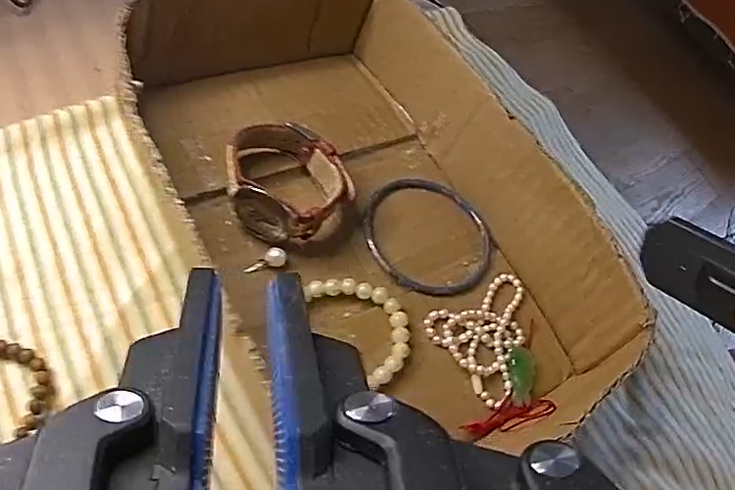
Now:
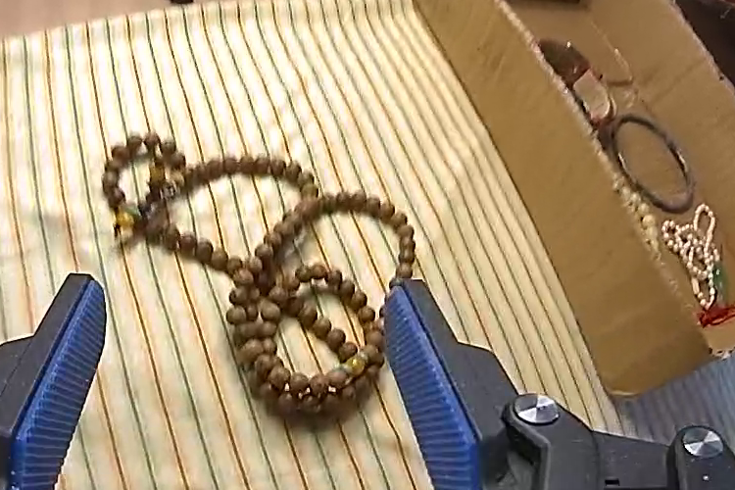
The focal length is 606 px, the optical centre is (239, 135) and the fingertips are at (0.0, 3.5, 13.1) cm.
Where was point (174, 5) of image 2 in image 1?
out of view
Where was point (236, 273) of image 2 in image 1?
out of view
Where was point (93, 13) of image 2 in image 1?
out of view
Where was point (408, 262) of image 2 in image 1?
[35, 410]
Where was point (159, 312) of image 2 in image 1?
out of view
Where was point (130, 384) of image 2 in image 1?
out of view
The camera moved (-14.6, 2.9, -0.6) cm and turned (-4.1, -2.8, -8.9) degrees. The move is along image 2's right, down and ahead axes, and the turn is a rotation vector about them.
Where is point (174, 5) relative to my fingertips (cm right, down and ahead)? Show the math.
Same point in image 1: out of view, so can't triangulate
Depth by eye ≈ 30.0 cm
Right of the camera ≈ -3.2 cm
Down from the camera ≈ -6.6 cm
Offset = (right, down, depth) − fingertips = (-3.2, -6.6, 30.0) − (0.0, 3.5, 13.1) = (-3.2, -10.1, 16.9) cm
Is that point where the fingertips would close? no
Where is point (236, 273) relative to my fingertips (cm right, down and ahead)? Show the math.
Same point in image 1: out of view, so can't triangulate
Depth by eye ≈ 21.0 cm
Right of the camera = (x − centre x) × depth ÷ focal length = (236 − 239) × 21.0 ÷ 606 = -0.1 cm
Down from the camera = (y − centre y) × depth ÷ focal length = (273 − 135) × 21.0 ÷ 606 = 4.8 cm
Offset = (right, down, depth) − fingertips = (-0.1, 4.8, 21.0) − (0.0, 3.5, 13.1) = (-0.1, 1.3, 7.9) cm
Is that point where the fingertips would close? no
